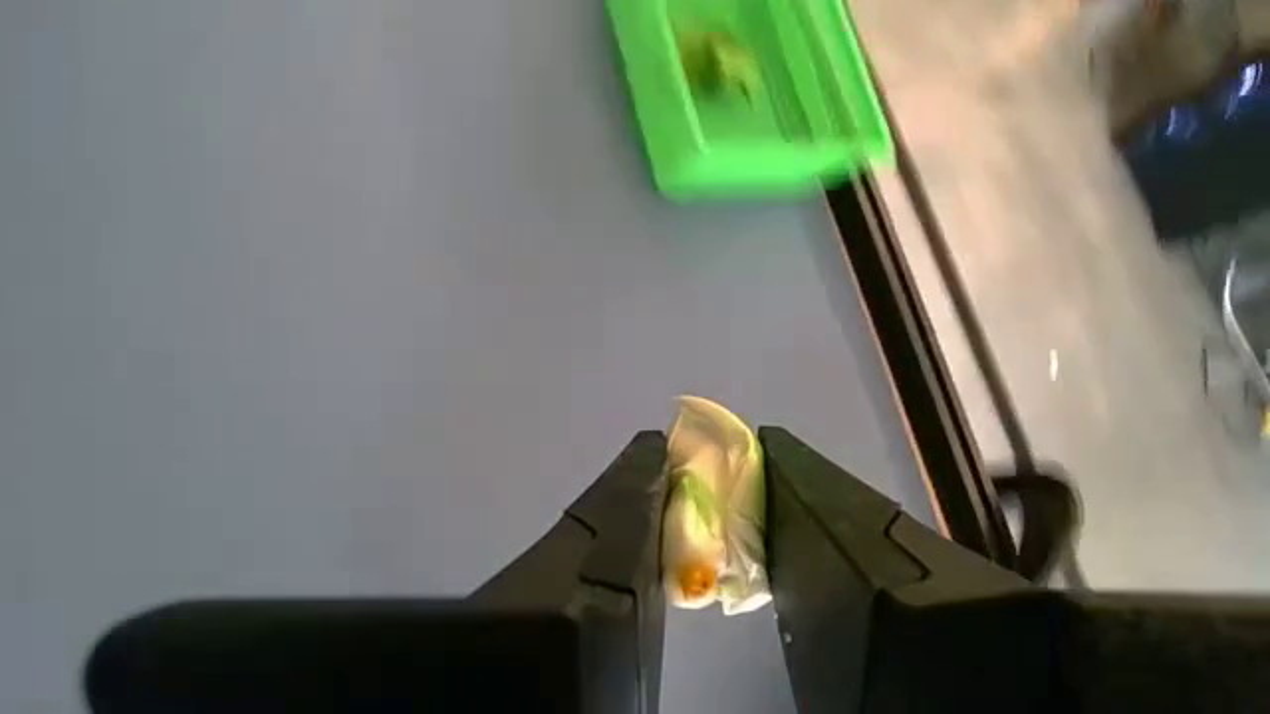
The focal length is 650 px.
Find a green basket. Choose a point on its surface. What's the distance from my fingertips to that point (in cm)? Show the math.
Where the fingertips would meet: pixel (698, 469), depth: about 10.9 cm
Green basket: pixel (711, 151), depth: about 26.4 cm
Forward = object depth - fingertip depth = 26.4 - 10.9 = 15.5 cm
Right of the fingertips: about 2.0 cm
Down from the fingertips: about -10.3 cm
Straight-line distance = sqrt(forward^2 + right^2 + down^2) = sqrt(15.5^2 + 2.0^2 + (-10.3)^2) = 18.7 cm
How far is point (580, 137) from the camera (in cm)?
30.7
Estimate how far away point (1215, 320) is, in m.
2.353
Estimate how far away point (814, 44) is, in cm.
33.7
